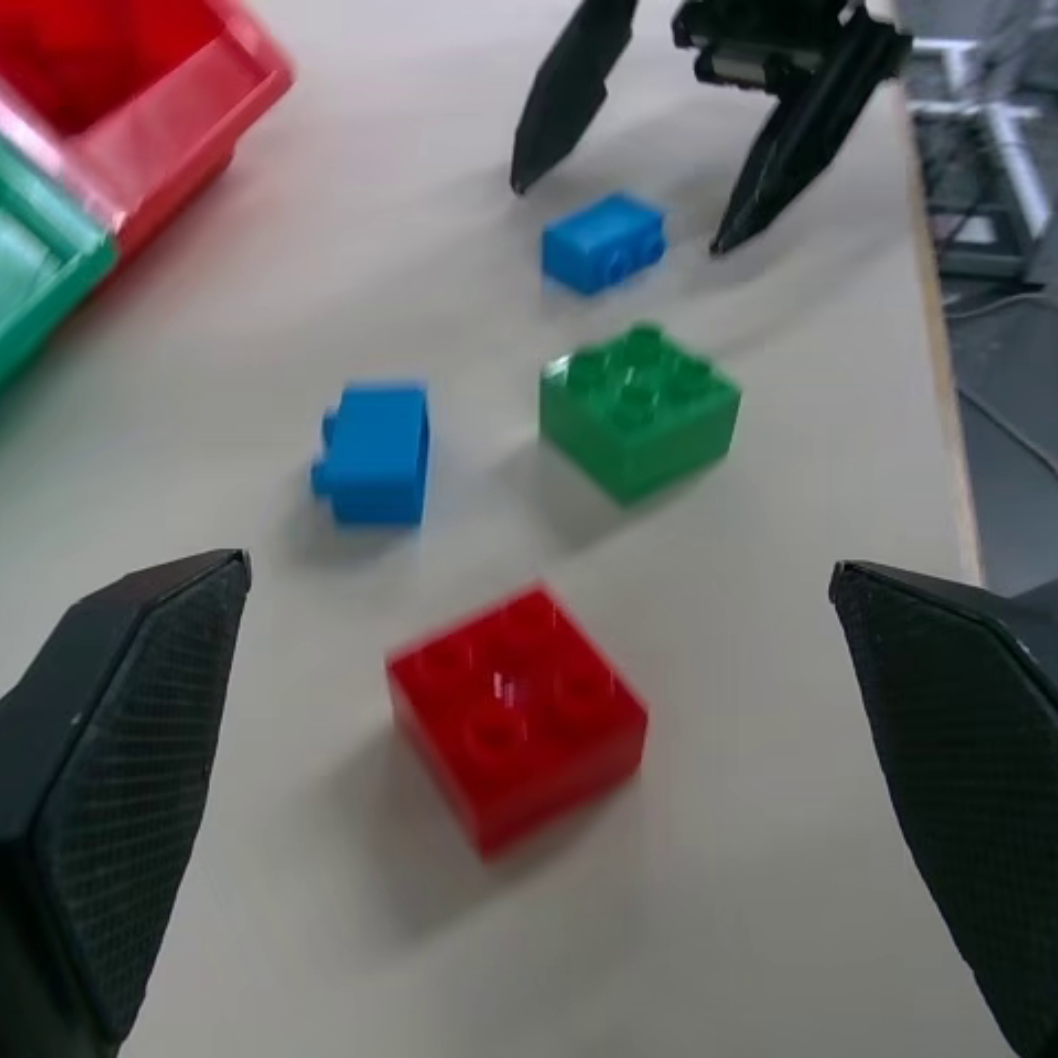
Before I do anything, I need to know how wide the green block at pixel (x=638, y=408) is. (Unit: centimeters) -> Roughly 4.0 cm.
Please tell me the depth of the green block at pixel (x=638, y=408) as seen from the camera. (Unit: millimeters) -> 191 mm from the camera.
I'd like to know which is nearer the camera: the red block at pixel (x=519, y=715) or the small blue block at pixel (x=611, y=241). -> The red block, I think.
